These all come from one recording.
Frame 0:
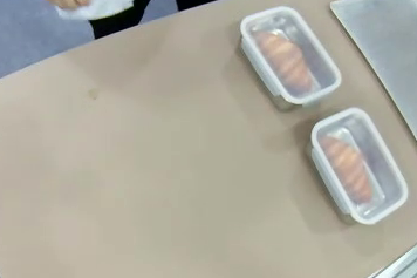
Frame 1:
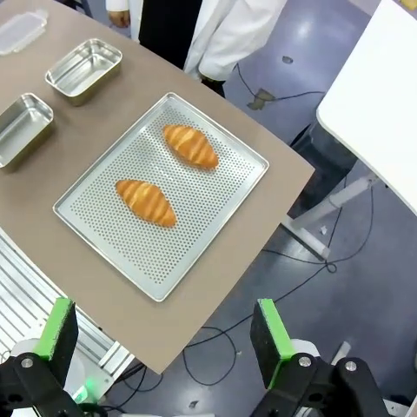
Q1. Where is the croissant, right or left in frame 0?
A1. right

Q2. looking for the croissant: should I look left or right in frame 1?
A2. left

